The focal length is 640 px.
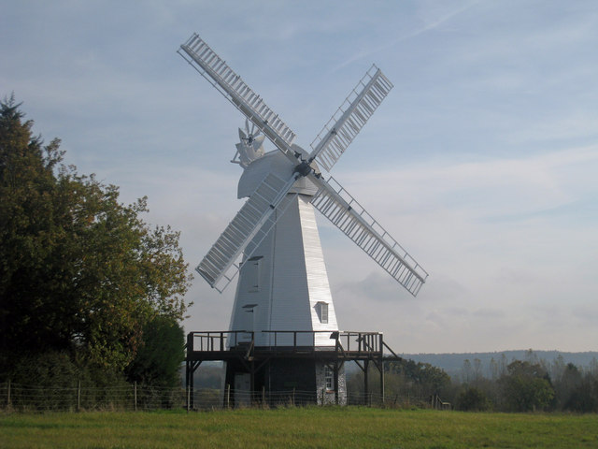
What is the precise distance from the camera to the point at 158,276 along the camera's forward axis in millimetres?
20828

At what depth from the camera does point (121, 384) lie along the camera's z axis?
21844 mm

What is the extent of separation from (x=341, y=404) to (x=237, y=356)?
437cm

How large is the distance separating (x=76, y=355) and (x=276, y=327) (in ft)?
23.9

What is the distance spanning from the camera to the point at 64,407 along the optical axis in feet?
62.6

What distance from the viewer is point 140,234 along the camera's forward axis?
2147cm

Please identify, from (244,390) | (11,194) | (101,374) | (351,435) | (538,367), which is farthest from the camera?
(538,367)

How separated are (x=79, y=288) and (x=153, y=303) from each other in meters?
3.21

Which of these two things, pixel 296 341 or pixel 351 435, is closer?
pixel 351 435

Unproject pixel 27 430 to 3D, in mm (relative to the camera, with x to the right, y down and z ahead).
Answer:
(-5880, 4463, 13969)

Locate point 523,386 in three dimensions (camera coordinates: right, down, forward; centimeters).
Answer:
(1787, 1289, 5128)

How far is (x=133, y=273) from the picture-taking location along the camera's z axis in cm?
1964

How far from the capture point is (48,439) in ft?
42.4

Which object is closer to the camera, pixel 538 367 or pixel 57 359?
pixel 57 359

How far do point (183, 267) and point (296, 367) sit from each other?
6050mm

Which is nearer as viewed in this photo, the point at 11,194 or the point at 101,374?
the point at 11,194

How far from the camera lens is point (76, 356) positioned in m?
20.7

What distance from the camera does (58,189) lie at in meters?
19.1

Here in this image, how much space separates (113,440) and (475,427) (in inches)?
361

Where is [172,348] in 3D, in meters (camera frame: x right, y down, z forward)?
(-4.88, 4.78, 24.88)

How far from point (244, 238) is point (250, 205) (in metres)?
1.37

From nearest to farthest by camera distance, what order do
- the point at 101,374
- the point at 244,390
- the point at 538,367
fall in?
the point at 101,374 → the point at 244,390 → the point at 538,367

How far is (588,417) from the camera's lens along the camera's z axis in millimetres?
20766
